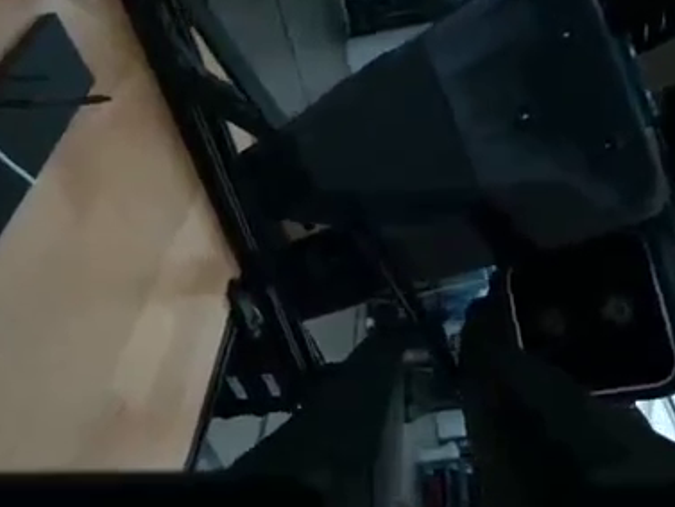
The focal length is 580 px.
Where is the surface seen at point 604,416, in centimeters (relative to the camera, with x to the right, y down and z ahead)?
(3.2, 2.0, 6.8)

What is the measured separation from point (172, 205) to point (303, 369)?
335mm

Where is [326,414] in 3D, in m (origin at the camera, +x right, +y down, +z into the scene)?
(-0.001, 0.019, 0.070)

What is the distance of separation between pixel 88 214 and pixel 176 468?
20.5 centimetres

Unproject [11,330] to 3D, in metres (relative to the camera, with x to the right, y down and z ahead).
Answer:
(-0.171, 0.041, 0.317)

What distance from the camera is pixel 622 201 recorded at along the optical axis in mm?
122

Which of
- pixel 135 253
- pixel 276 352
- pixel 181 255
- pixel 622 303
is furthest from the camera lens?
pixel 276 352

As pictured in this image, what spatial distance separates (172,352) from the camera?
0.482 m

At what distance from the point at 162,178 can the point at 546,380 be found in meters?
0.476

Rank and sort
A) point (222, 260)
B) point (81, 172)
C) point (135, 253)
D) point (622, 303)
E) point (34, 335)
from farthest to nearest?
point (222, 260), point (135, 253), point (81, 172), point (34, 335), point (622, 303)

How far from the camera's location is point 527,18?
0.402 feet

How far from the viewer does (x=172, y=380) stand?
0.475m

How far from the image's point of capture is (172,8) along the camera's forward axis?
528 millimetres

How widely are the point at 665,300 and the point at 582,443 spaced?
0.374ft

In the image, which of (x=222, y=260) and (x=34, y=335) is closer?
(x=34, y=335)

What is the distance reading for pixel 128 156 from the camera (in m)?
0.461

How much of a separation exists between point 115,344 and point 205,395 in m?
0.138

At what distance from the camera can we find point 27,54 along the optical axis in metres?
0.358

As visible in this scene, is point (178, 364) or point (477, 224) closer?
point (477, 224)

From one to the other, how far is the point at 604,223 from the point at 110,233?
14.53 inches

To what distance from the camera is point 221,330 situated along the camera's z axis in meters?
0.581

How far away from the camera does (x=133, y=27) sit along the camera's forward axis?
0.501m

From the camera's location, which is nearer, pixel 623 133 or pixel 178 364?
pixel 623 133
